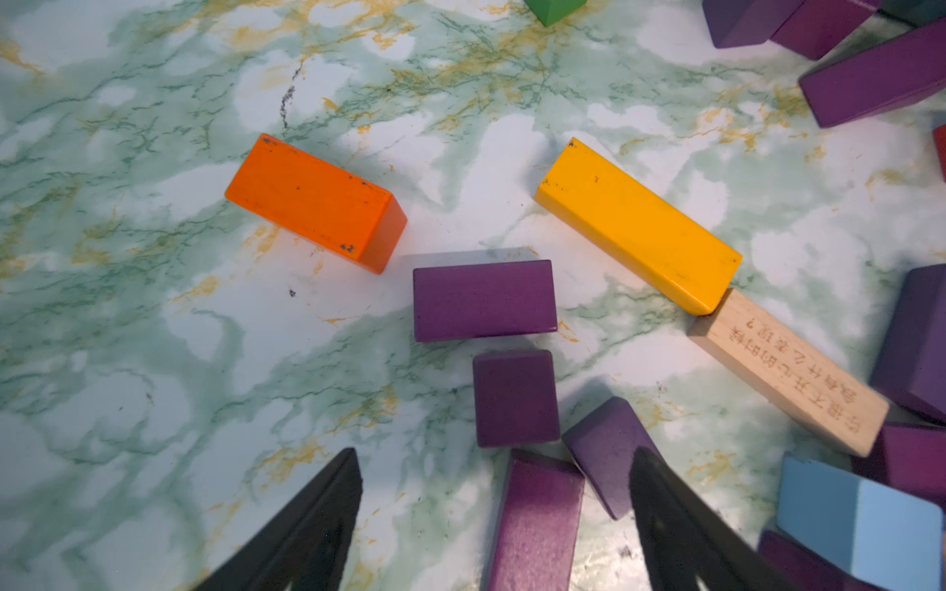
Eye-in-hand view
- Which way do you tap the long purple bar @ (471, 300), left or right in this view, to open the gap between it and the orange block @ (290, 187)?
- Right.
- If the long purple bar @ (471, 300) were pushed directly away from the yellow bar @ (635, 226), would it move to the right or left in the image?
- Left.
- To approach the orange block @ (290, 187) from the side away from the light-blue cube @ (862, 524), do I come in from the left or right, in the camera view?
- Left.
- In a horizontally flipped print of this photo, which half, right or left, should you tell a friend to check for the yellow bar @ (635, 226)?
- Left.
